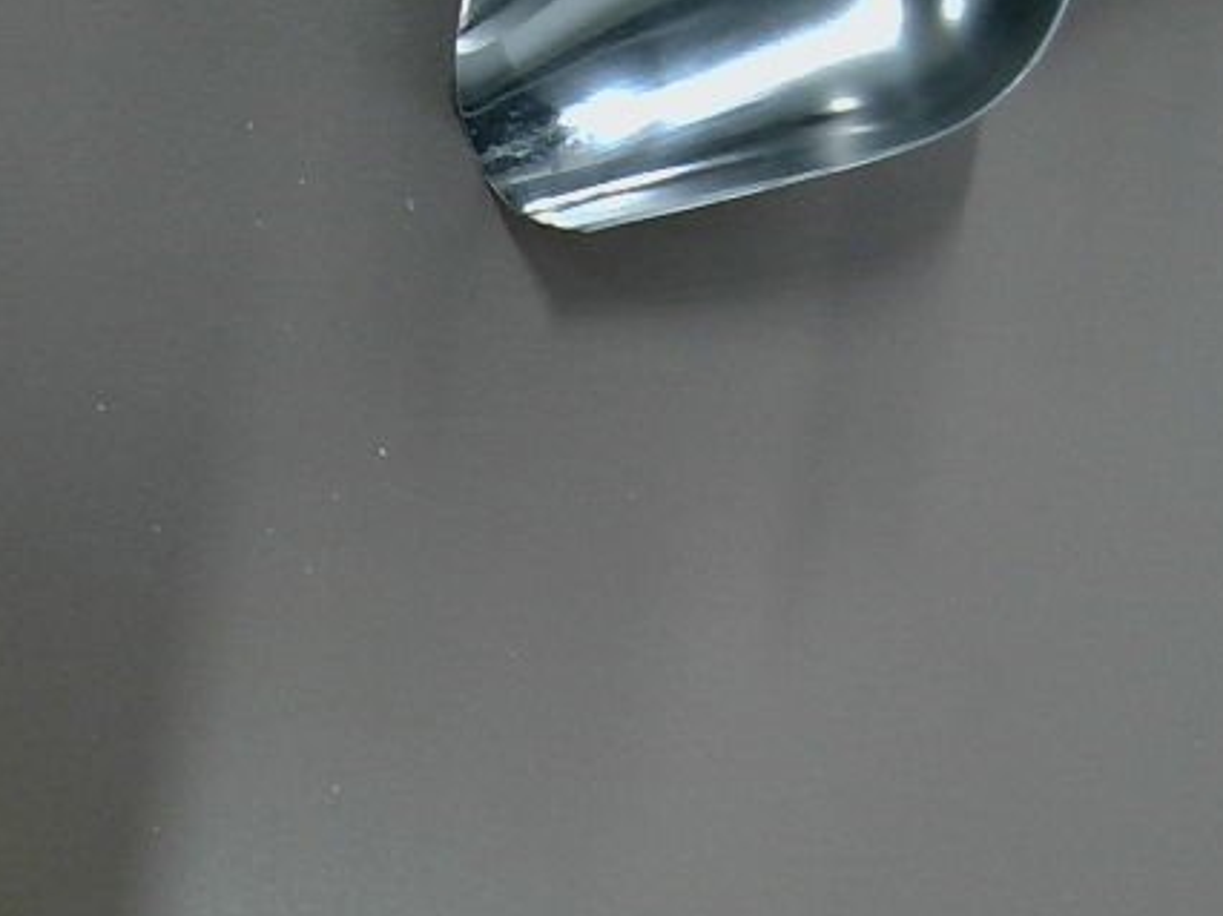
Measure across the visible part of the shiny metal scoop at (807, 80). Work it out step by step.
Actual size ≈ 13.1 cm
Endpoints: (457, 80), (1017, 80)
Apparent size = 1017 − 457 = 560 px
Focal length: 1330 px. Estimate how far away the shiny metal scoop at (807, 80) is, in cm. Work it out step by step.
Distance = focal length × actual size ÷ apparent size = 1330 × 13.1 ÷ 560 = 31.1 cm
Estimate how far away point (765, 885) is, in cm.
34.9
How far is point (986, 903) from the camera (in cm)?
35.4
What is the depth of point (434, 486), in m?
0.337
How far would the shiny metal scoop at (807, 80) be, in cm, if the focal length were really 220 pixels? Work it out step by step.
Distance = focal length × actual size ÷ apparent size = 220 × 13.1 ÷ 560 = 5.1 cm
